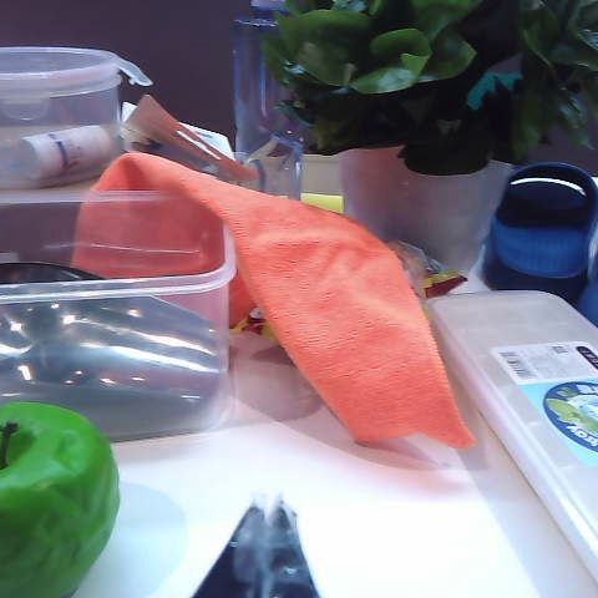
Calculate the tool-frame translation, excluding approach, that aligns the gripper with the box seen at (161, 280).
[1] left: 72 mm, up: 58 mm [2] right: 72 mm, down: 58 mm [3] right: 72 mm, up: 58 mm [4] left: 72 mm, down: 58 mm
[4]
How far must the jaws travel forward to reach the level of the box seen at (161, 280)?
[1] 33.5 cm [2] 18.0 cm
[2]
